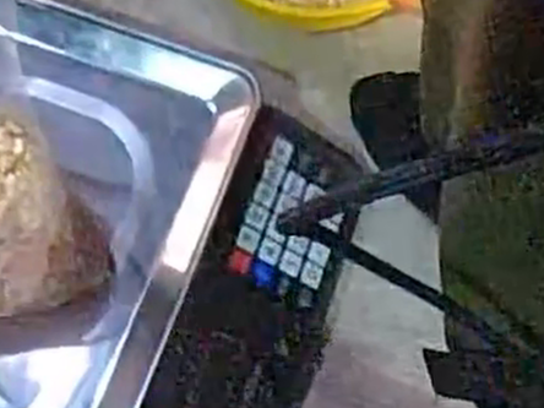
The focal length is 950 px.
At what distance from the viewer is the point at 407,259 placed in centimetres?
69.6

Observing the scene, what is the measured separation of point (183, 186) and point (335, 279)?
0.135 meters

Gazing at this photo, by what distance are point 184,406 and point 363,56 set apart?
30.8 centimetres

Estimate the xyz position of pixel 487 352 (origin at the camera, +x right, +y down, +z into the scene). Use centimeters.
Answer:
(8.9, 6.2, 40.9)

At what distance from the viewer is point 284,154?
0.644m

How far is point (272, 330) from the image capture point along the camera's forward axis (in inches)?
24.01

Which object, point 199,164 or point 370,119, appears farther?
point 370,119

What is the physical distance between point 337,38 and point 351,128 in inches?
2.78

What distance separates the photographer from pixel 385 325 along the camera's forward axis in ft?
2.154

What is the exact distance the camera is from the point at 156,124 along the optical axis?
60.1 cm

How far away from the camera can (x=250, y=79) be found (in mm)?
594

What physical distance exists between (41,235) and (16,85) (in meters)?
0.141

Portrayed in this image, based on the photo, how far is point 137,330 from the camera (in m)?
0.559

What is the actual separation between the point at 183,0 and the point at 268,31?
72 mm

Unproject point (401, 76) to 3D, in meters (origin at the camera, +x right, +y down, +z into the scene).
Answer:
(0.096, -0.096, 0.731)

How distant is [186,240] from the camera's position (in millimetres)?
574

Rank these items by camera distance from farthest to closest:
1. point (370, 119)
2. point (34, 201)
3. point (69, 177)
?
point (370, 119) > point (69, 177) > point (34, 201)

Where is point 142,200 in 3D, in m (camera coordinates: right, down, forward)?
(-0.080, -0.002, 0.581)

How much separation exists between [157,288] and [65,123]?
12.4 cm

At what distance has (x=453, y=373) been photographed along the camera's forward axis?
1.372ft

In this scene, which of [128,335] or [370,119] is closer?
[128,335]

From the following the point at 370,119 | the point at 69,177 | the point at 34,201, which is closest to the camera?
the point at 34,201

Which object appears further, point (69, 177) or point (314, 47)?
point (314, 47)
